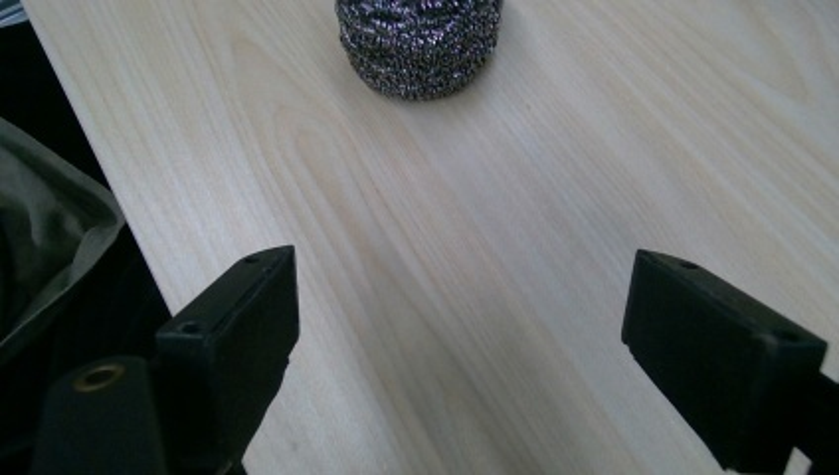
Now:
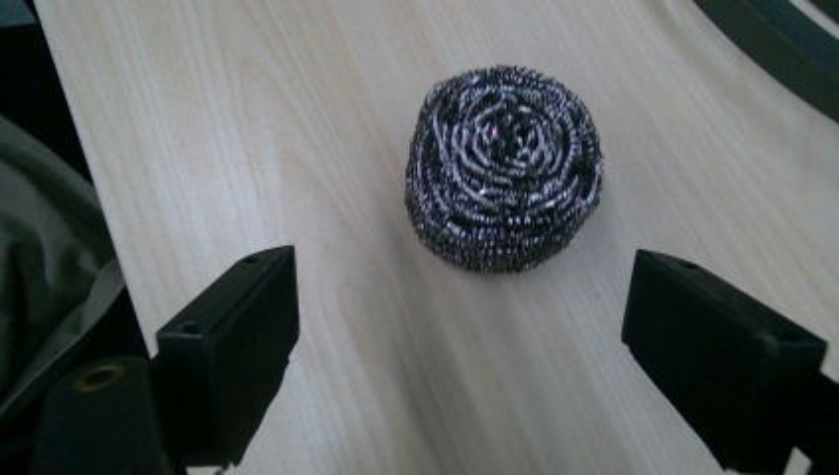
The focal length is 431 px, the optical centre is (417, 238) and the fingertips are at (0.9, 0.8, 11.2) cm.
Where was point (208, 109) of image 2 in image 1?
[161, 11]
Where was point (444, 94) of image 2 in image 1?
out of view
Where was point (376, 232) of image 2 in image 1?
[324, 88]
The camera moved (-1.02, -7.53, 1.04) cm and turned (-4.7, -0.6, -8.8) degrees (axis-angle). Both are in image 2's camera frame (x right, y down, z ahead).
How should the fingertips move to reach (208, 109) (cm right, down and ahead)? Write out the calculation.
Same point in image 1: (161, 11)
Lens distortion: small
With the camera's turn undone = (161, 11) rotated by (4.7, 0.6, 8.8) degrees = (196, -73)
Disparity in y = -73 - 109 = -182 px
Pixels from centre = -73 - 238 = -311 px
Depth = (focal length * move down - pixels from centre * move ahead) / disparity = (431 * (-7.53) - (-311) * 1.04) / (-182) = (-3245.43 - (-323.44)) / (-182) = -2921.99 / (-182) = 16.1 cm
Right of the camera = (x - centre x) * depth / focal length = (208 - 417) * 16.1 / 431 = -7.8 cm
Down from the camera = (y - centre y) * depth / focal length = (109 - 238) * 16.1 / 431 = -4.8 cm
Offset = (right, down, depth) - fingertips = (-7.8, -4.8, 16.1) - (0.9, 0.8, 11.2) = (-8.7, -5.6, 4.9) cm
Between the fingers? no
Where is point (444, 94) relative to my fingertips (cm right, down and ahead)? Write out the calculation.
Same point in image 1: out of view, so can't triangulate
Estimated depth: about 12.0 cm
Right of the camera = (x - centre x) * depth / focal length = (444 - 417) * 12.0 / 431 = 0.8 cm
Down from the camera = (y - centre y) * depth / focal length = (94 - 238) * 12.0 / 431 = -4.0 cm
Offset = (right, down, depth) - fingertips = (0.8, -4.0, 12.0) - (0.9, 0.8, 11.2) = (-0.1, -4.8, 0.8) cm
Between the fingers? no
